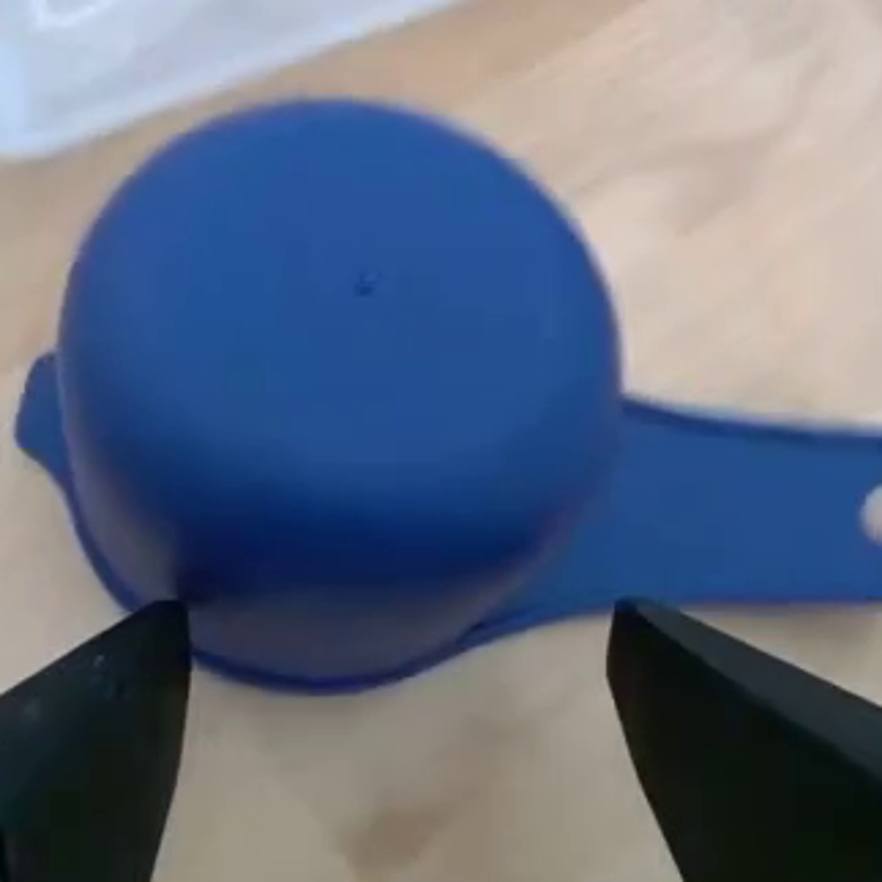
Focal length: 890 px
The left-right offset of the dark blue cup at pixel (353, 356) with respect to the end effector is 0.6 cm to the left.
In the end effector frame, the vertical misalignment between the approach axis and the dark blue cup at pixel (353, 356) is 3.7 cm up.
